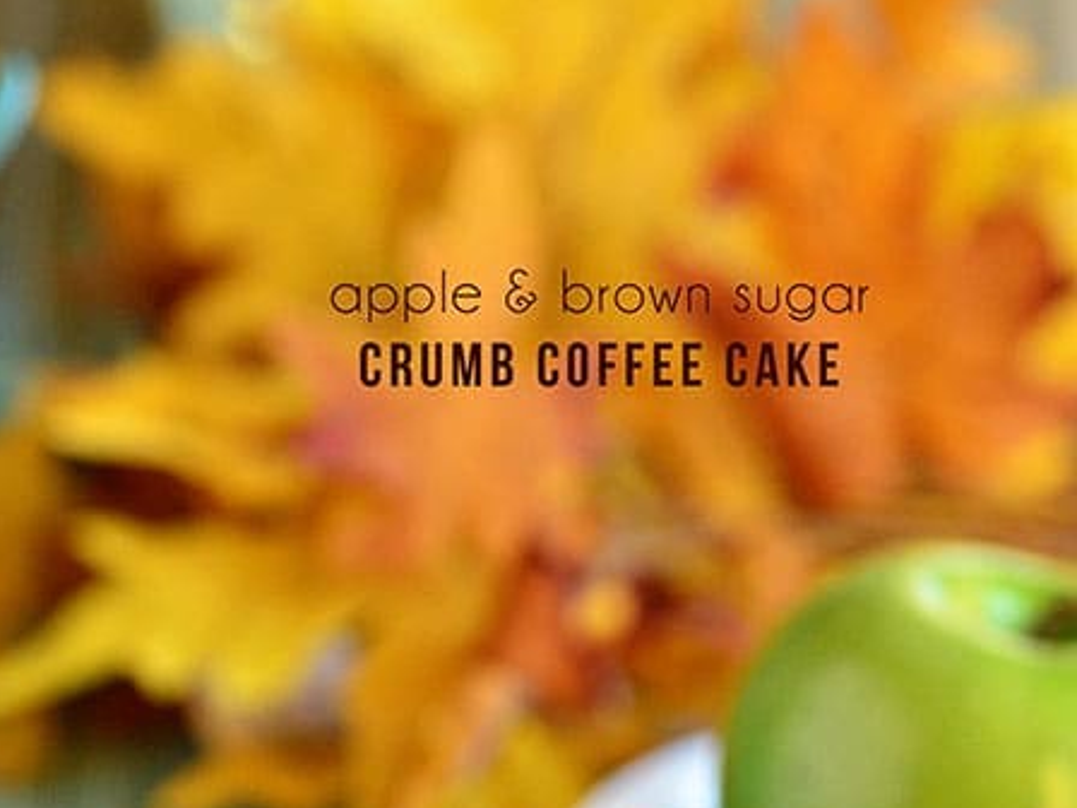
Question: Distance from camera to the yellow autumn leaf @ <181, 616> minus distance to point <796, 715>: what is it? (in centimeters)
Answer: approx. 10.7cm

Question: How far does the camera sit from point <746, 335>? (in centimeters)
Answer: approx. 77.4cm

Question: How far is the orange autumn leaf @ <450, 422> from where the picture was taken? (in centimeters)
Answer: approx. 74.5cm

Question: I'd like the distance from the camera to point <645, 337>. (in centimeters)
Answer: approx. 78.8cm

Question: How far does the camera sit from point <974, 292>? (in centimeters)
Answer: approx. 77.9cm

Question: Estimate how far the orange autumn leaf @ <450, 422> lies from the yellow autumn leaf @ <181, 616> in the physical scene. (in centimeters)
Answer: approx. 6.8cm

